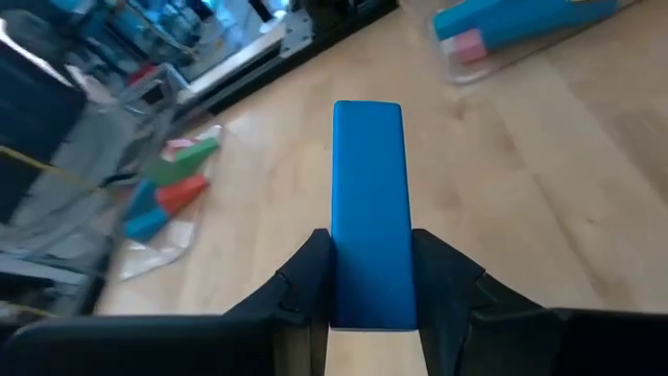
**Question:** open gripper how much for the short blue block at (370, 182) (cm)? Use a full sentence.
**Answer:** The short blue block at (370, 182) is approximately 2.3 centimeters in width.

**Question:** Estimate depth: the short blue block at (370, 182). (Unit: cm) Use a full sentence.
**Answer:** The scene depth at the short blue block at (370, 182) is 10.7 centimeters.

